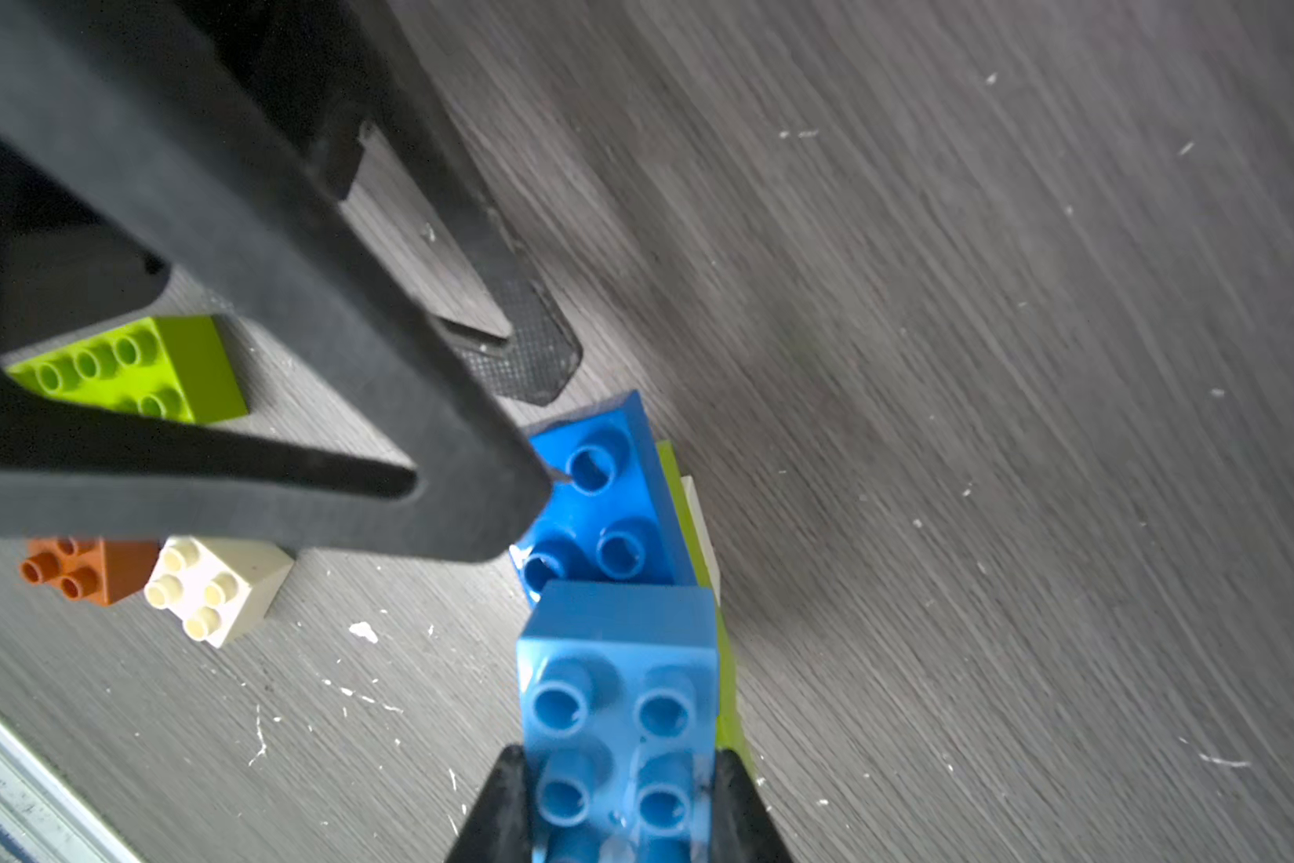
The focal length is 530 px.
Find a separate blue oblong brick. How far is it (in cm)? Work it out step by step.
Position in the image: (615, 645)
Endpoints: (528, 761), (713, 761)
Size in the image = 713 - 528 = 185 px
Physical size ≈ 2.9 cm
Distance from the camera = focal length · physical size / size in the image = 530 · 2.9 / 185 = 8.3 cm
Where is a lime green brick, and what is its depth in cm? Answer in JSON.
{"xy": [155, 367], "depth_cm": 15.6}
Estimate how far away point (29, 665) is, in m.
0.232
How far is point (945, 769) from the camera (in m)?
0.165
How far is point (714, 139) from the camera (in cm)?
13.2
